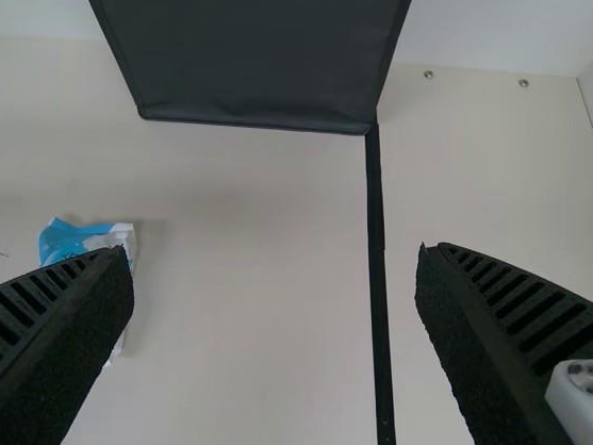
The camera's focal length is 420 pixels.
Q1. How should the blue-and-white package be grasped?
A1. Gently, without squeezing it hard.

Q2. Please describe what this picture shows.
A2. The picture shows a pale surface viewed between two black, ridged gripper fingers, with a blue-and-white package partly hidden at the left, a dark panel at the top and a black strip running down from it.

Q3. Give me the depth of the pack at <86, 241>. Report lengths in centimetres.
A3. 41.0

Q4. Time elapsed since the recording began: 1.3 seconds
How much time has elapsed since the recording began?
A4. 1.3 seconds.

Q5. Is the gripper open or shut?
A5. The gripper is open.

